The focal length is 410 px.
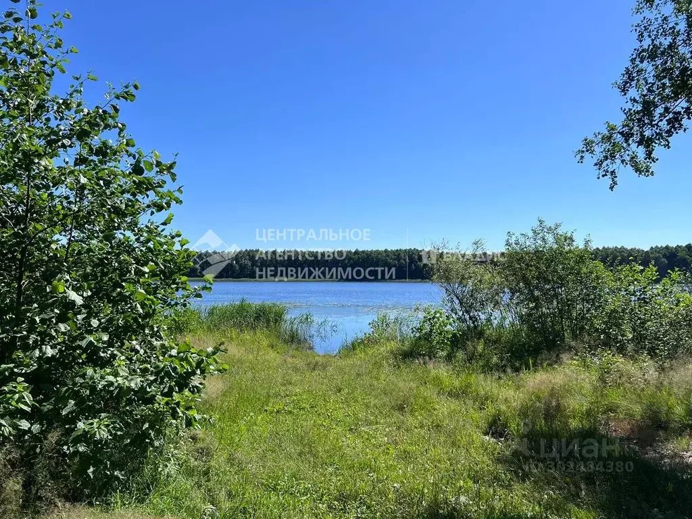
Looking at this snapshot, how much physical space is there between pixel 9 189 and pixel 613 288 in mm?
9580

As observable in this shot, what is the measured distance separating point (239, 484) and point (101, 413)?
144cm

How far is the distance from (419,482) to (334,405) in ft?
8.83

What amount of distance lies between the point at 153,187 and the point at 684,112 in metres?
6.74

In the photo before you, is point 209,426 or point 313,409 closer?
point 209,426

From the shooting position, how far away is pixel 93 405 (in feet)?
8.90

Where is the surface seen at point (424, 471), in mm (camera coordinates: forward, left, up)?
(3965, -764, -2073)

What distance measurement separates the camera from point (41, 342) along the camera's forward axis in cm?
254

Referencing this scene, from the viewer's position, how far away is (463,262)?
10.7m

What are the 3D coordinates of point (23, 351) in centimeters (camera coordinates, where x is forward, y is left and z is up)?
(252, 201, -57)

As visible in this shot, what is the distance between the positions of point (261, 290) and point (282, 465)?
40580 millimetres

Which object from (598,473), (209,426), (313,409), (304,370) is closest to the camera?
(598,473)

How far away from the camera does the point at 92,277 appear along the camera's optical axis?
2.89 metres

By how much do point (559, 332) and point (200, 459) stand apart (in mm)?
7929

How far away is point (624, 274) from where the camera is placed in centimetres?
824

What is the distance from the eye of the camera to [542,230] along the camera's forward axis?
9.19m

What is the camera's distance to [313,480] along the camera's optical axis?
12.4ft

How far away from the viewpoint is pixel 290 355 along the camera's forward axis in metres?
11.1

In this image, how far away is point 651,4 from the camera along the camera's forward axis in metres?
5.70

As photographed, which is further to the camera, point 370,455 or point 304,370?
point 304,370

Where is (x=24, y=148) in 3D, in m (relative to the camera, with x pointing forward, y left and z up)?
(2.34, 1.85, 0.64)

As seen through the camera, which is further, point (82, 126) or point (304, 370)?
point (304, 370)

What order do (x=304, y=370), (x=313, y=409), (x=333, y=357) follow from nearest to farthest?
(x=313, y=409), (x=304, y=370), (x=333, y=357)
